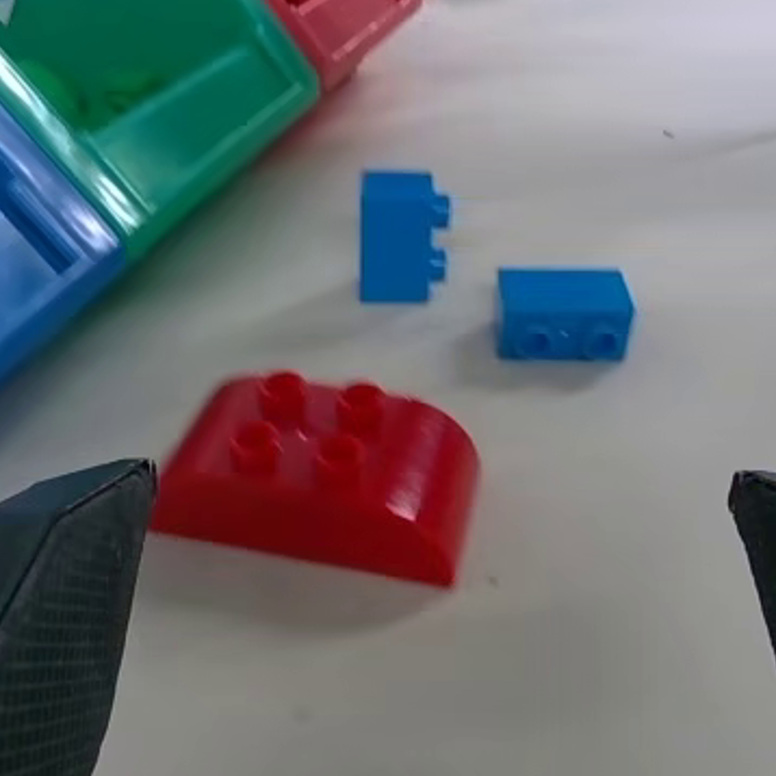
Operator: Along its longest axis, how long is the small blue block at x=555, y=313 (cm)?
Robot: Estimated 3.1 cm.
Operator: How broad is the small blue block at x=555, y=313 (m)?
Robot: I'd put it at 0.022 m.
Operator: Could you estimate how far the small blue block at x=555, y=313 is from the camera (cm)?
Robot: The small blue block at x=555, y=313 sits about 19.7 cm away.
